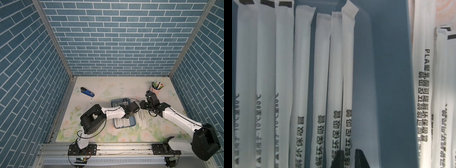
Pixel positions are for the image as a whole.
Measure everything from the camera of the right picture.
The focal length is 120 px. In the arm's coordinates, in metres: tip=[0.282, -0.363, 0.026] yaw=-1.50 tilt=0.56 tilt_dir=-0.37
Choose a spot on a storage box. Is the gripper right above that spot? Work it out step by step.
Storage box: pixel (384, 63)
Spot straight below the gripper: (348, 150)
Error right in the picture ≈ 0.028 m
Error up in the picture ≈ 0.066 m
Picture right, in the arm's axes = (cos(yaw), sin(yaw)) = (cos(-1.50), sin(-1.50)) = (0.071, -0.997)
Picture up, in the arm's axes = (-sin(yaw), cos(yaw)) = (0.997, 0.071)
Move = error right × picture right + error up × picture up = 0.028 × (0.071, -0.997) + 0.066 × (0.997, 0.071) = (0.068, -0.023) m
Target = tip + move = (0.282, -0.363) + (0.068, -0.023) = (0.350, -0.386) m
Length of the move = √(0.068² + (-0.023)²) = 0.072 m
Lined up (within 0.02 m)? 0.072 ≥ 0.02, so no
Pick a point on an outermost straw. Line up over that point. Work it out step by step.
Outermost straw: pixel (347, 80)
Spot straight below the gripper: (348, 150)
Error right in the picture ≈ -0.001 m
Error up in the picture ≈ 0.053 m
Picture right, in the arm's axes = (cos(yaw), sin(yaw)) = (cos(-1.50), sin(-1.50)) = (0.071, -0.997)
Picture up, in the arm's axes = (-sin(yaw), cos(yaw)) = (0.997, 0.071)
Move = error right × picture right + error up × picture up = -0.001 × (0.071, -0.997) + 0.053 × (0.997, 0.071) = (0.053, 0.005) m
Target = tip + move = (0.282, -0.363) + (0.053, 0.005) = (0.335, -0.358) m
Length of the move = √(0.053² + 0.005²) = 0.053 m
Lined up already (within 0.02 m)? 0.053 ≥ 0.02, so no
